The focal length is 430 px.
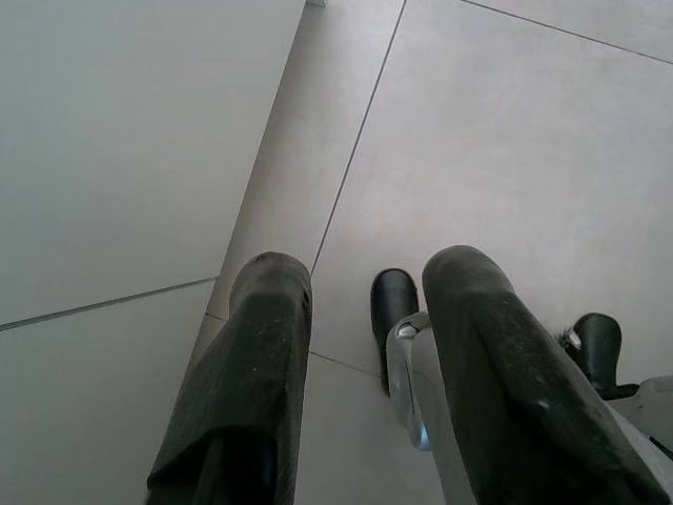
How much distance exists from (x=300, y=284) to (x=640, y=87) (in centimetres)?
74.1

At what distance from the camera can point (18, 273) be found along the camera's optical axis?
0.814 feet

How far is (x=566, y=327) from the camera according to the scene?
24.80 inches

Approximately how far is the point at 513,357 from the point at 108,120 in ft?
0.95

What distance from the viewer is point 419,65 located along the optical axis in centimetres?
63.4

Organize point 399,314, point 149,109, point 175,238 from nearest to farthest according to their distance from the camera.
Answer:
point 149,109 → point 175,238 → point 399,314

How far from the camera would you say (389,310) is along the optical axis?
60.9cm

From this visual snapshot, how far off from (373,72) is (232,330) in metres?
0.64

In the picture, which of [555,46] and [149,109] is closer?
[149,109]

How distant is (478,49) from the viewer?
629 mm

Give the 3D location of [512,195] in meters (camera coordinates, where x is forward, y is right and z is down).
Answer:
(0.634, 0.256, -0.083)

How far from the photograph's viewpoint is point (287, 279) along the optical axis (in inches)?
3.28

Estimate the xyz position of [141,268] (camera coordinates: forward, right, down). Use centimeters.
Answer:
(37.1, -17.2, 1.5)

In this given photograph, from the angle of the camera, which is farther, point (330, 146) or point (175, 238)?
point (330, 146)

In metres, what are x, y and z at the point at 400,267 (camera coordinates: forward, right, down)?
(0.644, 0.090, 0.025)

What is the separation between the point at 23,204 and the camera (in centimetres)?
23.3

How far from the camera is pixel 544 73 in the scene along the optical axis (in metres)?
0.63

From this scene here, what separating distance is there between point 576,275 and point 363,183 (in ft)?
1.13

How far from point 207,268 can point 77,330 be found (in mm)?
212

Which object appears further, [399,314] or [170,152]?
[399,314]

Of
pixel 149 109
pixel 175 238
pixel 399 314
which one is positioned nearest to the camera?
pixel 149 109

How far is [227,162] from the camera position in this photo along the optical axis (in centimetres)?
47.1

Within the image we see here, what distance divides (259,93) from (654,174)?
0.58m
